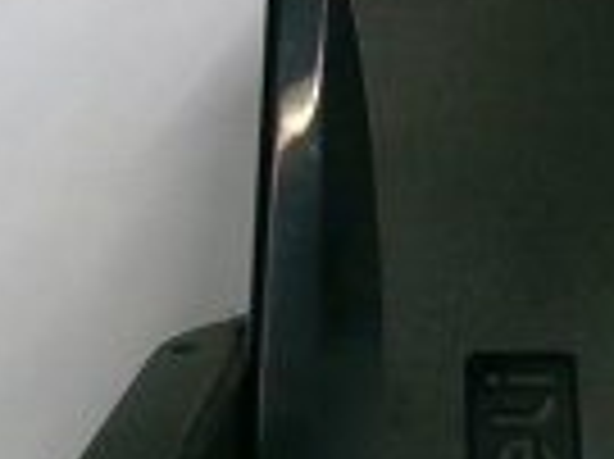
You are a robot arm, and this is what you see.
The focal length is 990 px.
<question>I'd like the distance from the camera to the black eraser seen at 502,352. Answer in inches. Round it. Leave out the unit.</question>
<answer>3</answer>
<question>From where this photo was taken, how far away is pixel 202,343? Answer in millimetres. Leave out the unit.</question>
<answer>90</answer>
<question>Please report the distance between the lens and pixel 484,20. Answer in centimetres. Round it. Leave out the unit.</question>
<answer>9</answer>
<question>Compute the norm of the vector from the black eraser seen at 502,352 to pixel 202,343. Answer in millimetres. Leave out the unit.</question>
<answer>28</answer>
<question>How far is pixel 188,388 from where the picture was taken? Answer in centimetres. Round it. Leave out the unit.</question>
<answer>8</answer>
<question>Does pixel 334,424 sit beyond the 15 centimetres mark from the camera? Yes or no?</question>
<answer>No</answer>
